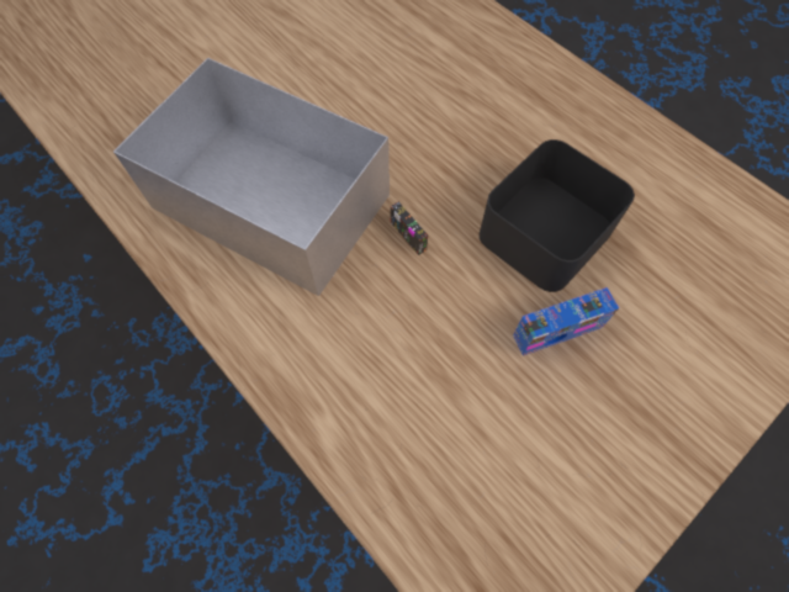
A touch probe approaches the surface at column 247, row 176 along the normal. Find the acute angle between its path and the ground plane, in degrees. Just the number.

90

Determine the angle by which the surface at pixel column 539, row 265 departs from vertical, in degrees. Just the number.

0

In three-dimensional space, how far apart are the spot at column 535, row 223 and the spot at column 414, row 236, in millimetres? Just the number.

187

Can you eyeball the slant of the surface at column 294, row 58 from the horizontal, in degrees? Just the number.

0

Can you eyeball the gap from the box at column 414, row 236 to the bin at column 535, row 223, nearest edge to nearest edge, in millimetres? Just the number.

79

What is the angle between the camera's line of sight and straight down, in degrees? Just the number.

26

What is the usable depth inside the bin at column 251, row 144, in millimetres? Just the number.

124

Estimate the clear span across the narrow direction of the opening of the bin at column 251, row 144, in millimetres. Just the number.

192

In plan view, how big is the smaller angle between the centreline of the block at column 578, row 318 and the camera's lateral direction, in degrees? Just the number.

20

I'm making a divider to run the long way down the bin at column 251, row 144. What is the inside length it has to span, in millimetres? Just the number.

294

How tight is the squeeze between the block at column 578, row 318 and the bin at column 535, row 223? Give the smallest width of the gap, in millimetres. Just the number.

38

